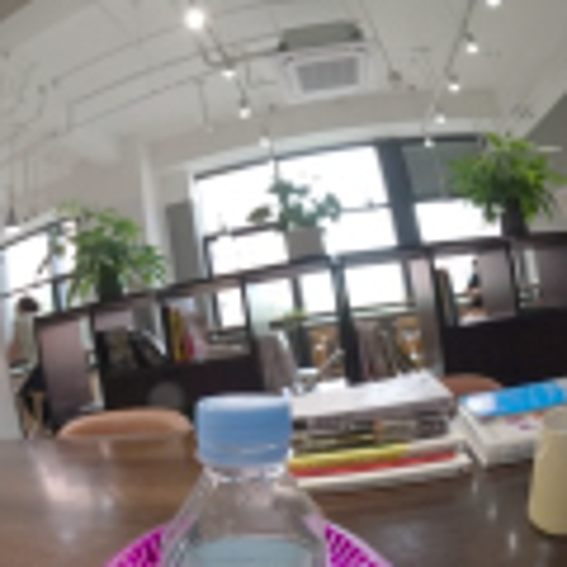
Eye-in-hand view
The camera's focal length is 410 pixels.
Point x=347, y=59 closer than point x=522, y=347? no
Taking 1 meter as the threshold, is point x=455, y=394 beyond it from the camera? no
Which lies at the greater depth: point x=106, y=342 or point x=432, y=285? point x=106, y=342
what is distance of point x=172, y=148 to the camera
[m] 6.09
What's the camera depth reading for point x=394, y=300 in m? 5.66
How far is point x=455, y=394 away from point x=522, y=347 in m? 0.92
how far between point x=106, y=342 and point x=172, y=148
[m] 5.01
